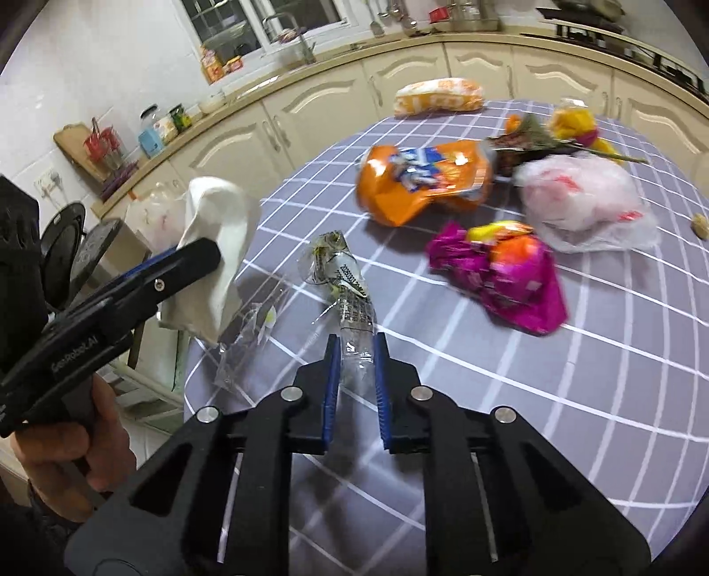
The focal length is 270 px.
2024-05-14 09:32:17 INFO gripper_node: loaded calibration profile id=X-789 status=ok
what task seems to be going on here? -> picking up wrappers off a table
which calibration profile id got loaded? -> X-789
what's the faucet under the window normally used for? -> It supplies running water for washing and filling things.
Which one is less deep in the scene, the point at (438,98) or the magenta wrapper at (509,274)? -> the magenta wrapper
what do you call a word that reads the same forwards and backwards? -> a palindrome
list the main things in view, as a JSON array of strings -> ["gripper jaws", "table with white grid lines", "orange wrapper", "magenta wrapper", "clear plastic wrapper", "white plastic bag", "kitchen cabinets", "stove", "faucet", "hand"]
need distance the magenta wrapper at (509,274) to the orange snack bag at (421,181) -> 0.10 m
